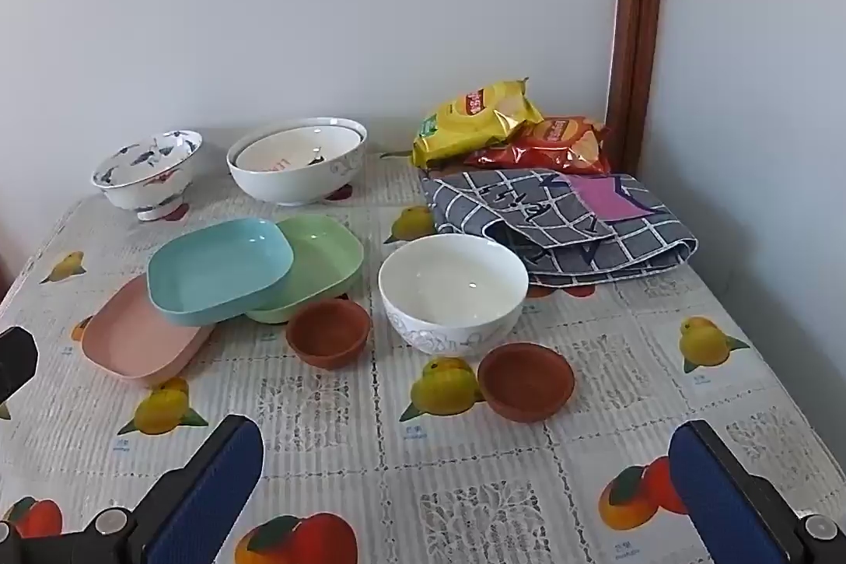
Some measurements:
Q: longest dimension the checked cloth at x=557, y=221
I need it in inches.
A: 11.1 in
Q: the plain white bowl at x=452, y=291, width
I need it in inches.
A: 4.6 in
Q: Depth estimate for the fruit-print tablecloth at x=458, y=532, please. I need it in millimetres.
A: 281 mm
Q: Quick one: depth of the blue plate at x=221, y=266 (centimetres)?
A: 43.7 cm
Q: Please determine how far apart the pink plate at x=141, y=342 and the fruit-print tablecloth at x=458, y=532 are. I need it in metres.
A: 0.345 m
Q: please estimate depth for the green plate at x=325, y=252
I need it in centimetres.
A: 51.1 cm
